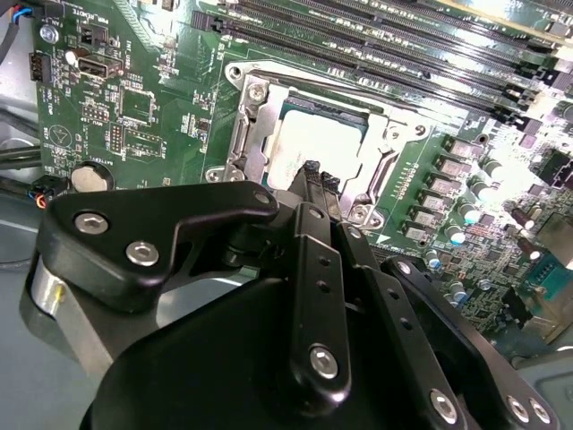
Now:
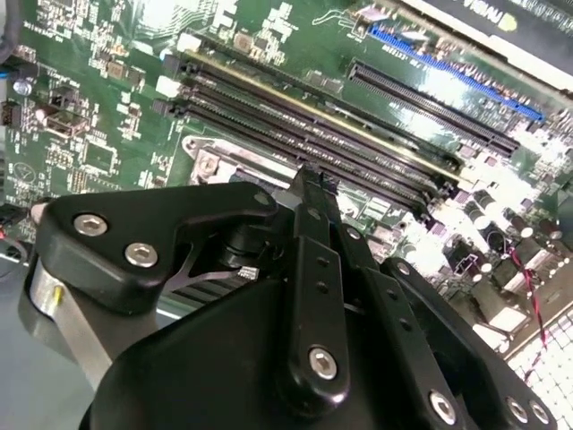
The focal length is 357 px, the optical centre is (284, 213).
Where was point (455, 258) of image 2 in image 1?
[550, 170]
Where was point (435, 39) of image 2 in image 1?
out of view
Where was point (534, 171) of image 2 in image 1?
out of view
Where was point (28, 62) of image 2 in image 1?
[52, 1]
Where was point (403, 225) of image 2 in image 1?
[483, 138]
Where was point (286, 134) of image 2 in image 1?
[342, 42]
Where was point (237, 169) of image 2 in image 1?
[290, 93]
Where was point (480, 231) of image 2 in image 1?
out of view
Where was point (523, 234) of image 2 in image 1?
out of view
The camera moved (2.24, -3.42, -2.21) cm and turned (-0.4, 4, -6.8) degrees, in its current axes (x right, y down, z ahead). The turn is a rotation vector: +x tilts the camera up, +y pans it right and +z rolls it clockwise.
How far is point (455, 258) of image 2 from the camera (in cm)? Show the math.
Match in image 1: (550, 170)
Lens distortion: small
Corrected for the turn = (550, 170) rotated by (0.4, -4, 6.8) degrees = (516, 198)
Parallax in x = 516 - 455 = 61 px
Pixels from centre = 516 - 284 = 232 px
Depth = (focal length * move right - pixels from centre * move ahead) / parallax = (357 * 2.24 - 232 * (-2.21)) / 61 = (799.68 - (-512.72)) / 61 = 1312.4 / 61 = 21.5 cm
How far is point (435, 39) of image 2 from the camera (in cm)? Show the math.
Match in image 1: out of view, so can't triangulate
Estimated depth: about 9.9 cm
